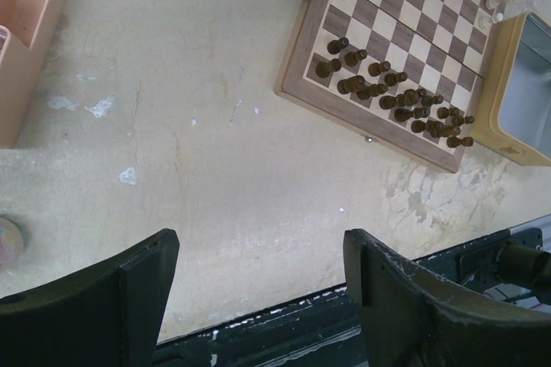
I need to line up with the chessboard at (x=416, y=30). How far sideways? 179 mm to the right
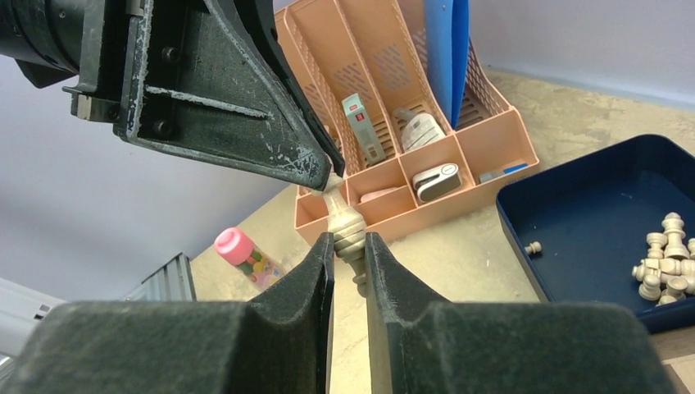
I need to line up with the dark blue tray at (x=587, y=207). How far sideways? 277 mm to the right
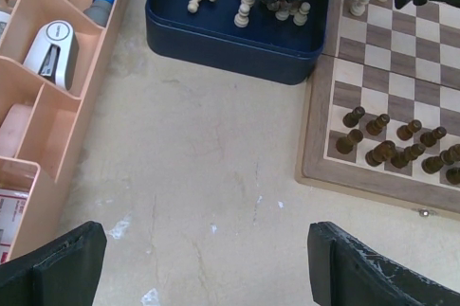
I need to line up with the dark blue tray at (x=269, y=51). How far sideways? 45 mm to the right
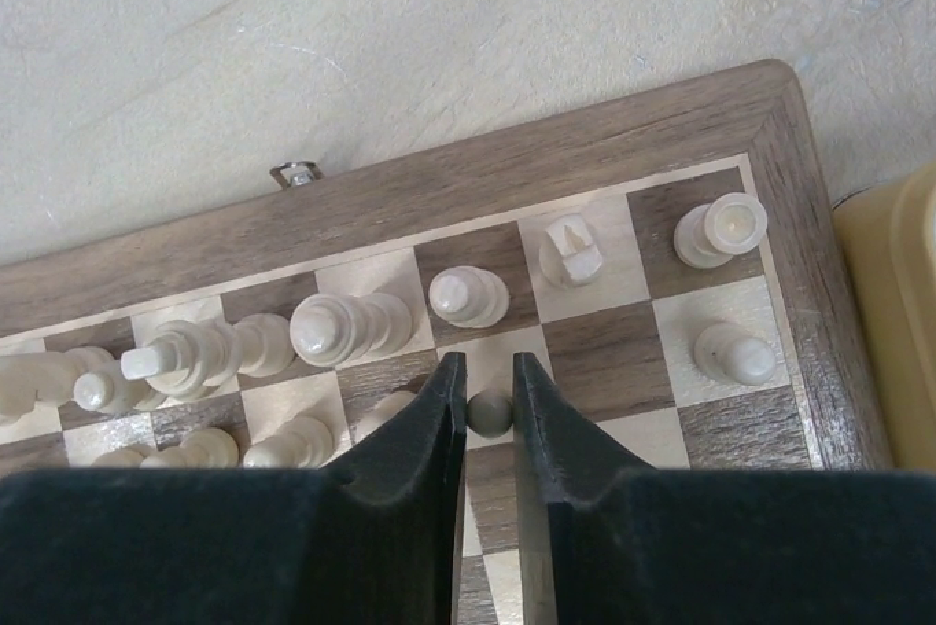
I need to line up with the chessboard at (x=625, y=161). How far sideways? 37 mm to the right
